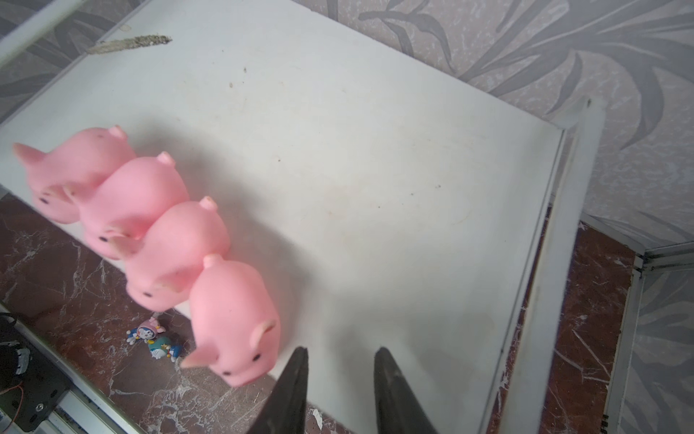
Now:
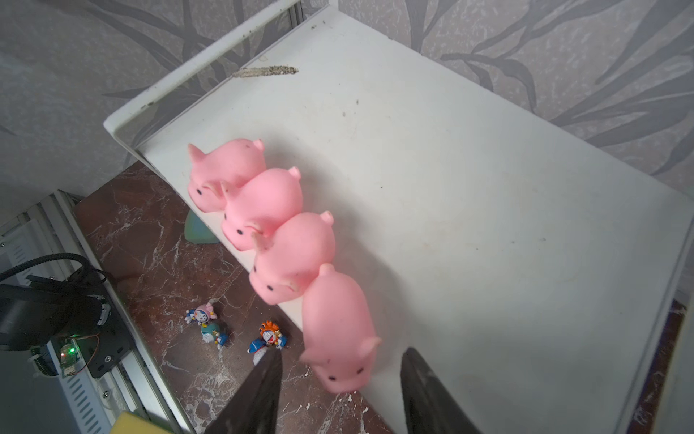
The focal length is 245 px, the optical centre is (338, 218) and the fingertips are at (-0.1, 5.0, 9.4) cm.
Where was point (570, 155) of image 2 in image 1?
[464, 104]
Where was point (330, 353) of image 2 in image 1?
[219, 348]
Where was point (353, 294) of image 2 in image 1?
[244, 280]
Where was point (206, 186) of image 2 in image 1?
[47, 192]
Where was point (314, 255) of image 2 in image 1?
[195, 248]
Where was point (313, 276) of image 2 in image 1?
[198, 271]
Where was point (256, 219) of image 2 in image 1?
[119, 220]
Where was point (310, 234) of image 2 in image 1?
[187, 226]
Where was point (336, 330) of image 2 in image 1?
[226, 323]
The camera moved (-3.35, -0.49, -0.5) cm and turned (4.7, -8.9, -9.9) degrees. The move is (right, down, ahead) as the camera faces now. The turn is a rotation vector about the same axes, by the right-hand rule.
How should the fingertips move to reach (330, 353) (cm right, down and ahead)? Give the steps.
In image 1: (219, 348)
Lens distortion: small
With the camera's turn undone = (219, 348) rotated by (-4.7, 8.9, 9.9) degrees = (238, 346)
Shift in x = 238 - 330 = -92 px
Pixels from centre = 238 - 338 = -100 px
Depth = (focal length * move right - pixels from centre * move ahead) / shift = (245 * (-3.35) - (-100) * (-0.5)) / (-92) = (-820.75 - 50) / (-92) = -870.75 / (-92) = 9.5 cm
Right of the camera ≈ -0.3 cm
Down from the camera ≈ 4.9 cm
From the fingertips = (right, down, depth) - fingertips = (-0.3, 4.9, 9.5) - (-0.1, 5.0, 9.4) = (-0.2, -0.1, 0.1) cm
Between the fingers? yes
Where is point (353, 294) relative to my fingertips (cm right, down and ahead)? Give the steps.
In image 1: (244, 280)
Lens distortion: small
With the camera's turn undone = (244, 280) rotated by (-4.7, 8.9, 9.9) degrees = (273, 285)
Shift in x = 273 - 353 = -80 px
Pixels from centre = 273 - 338 = -65 px
Depth = (focal length * move right - pixels from centre * move ahead) / shift = (245 * (-3.35) - (-65) * (-0.5)) / (-80) = (-820.75 - 32.5) / (-80) = -853.25 / (-80) = 10.7 cm
Right of the camera ≈ 0.7 cm
Down from the camera ≈ 3.1 cm
From the fingertips = (right, down, depth) - fingertips = (0.7, 3.1, 10.7) - (-0.1, 5.0, 9.4) = (0.8, -1.9, 1.3) cm
Between the fingers? no
